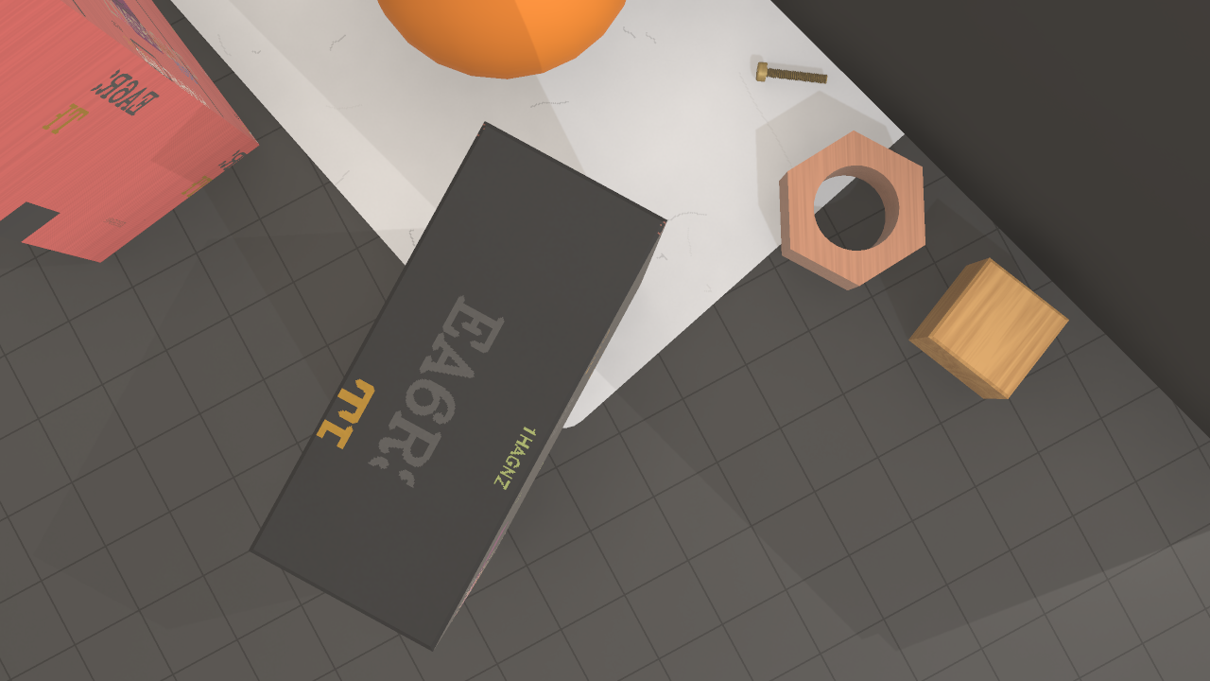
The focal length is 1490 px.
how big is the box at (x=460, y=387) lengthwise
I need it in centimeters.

9.0 centimeters

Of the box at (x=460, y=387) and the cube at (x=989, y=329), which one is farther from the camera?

the cube

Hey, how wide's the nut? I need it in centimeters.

4.7 centimeters

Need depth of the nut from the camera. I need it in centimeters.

42.9 centimeters

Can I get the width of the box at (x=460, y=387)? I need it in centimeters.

4.0 centimeters

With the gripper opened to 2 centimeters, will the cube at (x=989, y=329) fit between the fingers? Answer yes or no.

no

